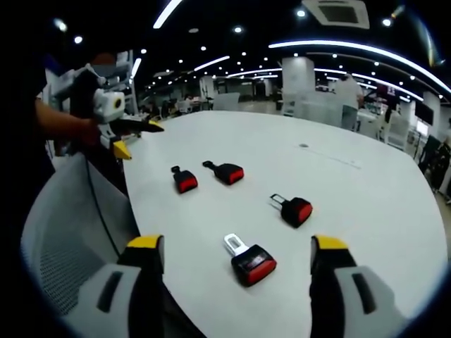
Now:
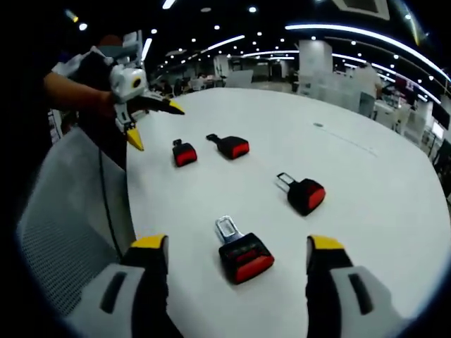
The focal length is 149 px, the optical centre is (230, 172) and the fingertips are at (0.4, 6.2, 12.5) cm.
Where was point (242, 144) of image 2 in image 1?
[237, 171]
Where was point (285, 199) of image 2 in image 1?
[279, 216]
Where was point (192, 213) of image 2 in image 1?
[201, 233]
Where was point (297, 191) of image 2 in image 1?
[288, 208]
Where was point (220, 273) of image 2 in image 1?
[232, 279]
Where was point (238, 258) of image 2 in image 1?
[248, 264]
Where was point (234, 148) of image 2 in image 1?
[231, 175]
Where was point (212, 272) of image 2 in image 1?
[225, 279]
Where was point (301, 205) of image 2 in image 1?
[292, 220]
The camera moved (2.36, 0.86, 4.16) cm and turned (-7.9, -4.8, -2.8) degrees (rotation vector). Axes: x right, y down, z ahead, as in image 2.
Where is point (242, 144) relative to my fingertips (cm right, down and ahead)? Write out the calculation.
Match in image 1: (237, 171)
Lens distortion: small
Without the rotation = (237, 171) rotated by (7.9, 4.8, 2.8) degrees = (250, 151)
Parallax in x = 250 − 242 = 8 px, too small to triangulate
Estimated depth ≈ 31.5 cm
Right of the camera = (x − centre x) × depth / focal length = (242 − 230) × 31.5 / 149 = 2.5 cm
Down from the camera = (y − centre y) × depth / focal length = (144 − 172) × 31.5 / 149 = -5.9 cm
From the fingertips = (right, down, depth) − fingertips = (2.5, -5.9, 31.5) − (0.4, 6.2, 12.5) = (2.1, -12.1, 19.0) cm
Would closing now pinch that exact spot? no
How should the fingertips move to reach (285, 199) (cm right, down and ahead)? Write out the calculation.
Match in image 1: (279, 216)
Lens distortion: small
Without the rotation = (279, 216) rotated by (7.9, 4.8, 2.8) degrees = (290, 198)
Parallax in x = 290 − 285 = 5 px, too small to triangulate
Estimated depth ≈ 22.3 cm
Right of the camera ≈ 8.6 cm
Down from the camera ≈ 4.4 cm
From the fingertips = (right, down, depth) − fingertips = (8.6, 4.4, 22.3) − (0.4, 6.2, 12.5) = (8.2, -1.8, 9.8) cm
Would closing now pinch that exact spot? no
